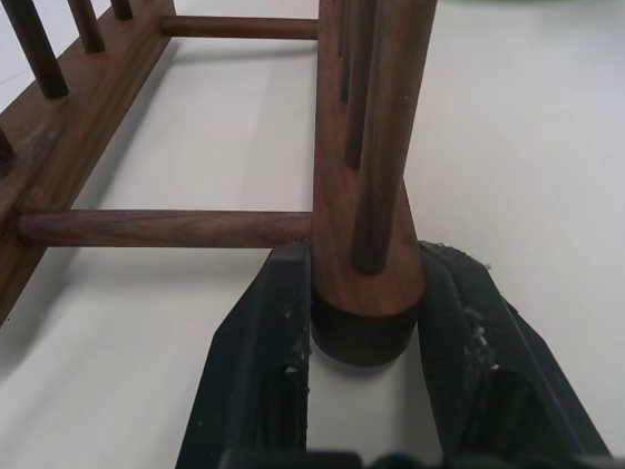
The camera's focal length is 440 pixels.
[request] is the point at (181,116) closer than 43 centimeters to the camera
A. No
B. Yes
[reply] B. Yes
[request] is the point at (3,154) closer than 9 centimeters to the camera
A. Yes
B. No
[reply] B. No
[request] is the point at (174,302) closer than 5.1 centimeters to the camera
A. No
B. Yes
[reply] A. No
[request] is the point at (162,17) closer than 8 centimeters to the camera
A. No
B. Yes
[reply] A. No
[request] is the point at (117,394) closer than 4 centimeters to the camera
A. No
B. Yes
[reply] A. No
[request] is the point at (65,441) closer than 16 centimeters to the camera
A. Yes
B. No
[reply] A. Yes
